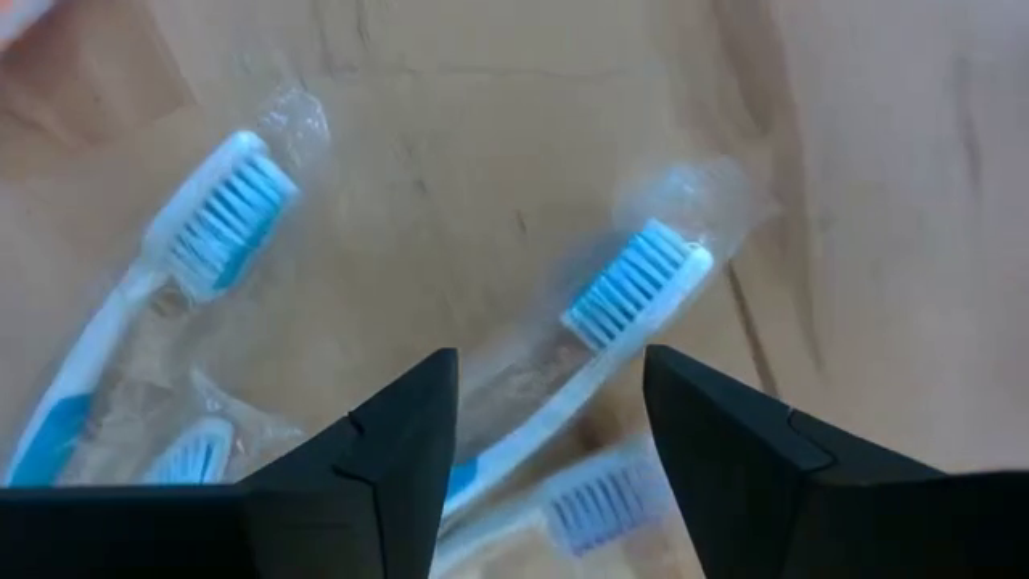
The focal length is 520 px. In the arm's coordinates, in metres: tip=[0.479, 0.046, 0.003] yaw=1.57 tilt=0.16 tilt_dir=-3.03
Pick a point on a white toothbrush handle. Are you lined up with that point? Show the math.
White toothbrush handle: at (84, 364)
Going straight down, the gripper lands at: (562, 372)
Error right in the picture ≈ -0.098 m
Error up in the picture ≈ 0.003 m
Picture right, in the arm's axes = (cos(yaw), sin(yaw)) = (cos(1.57), sin(1.57)) = (0.001, 1.000)
Picture up, in the arm's axes = (-sin(yaw), cos(yaw)) = (-1.000, 0.001)
Move = error right × picture right + error up × picture up = -0.098 × (0.001, 1.000) + 0.003 × (-1.000, 0.001) = (-0.003, -0.098) m
Target = tip + move = (0.479, 0.046) + (-0.003, -0.098) = (0.476, -0.052) m
Distance to move = √((-0.003)² + (-0.098)²) = 0.098 m
Lined up (within 0.02 m)? 0.098 ≥ 0.02, so no
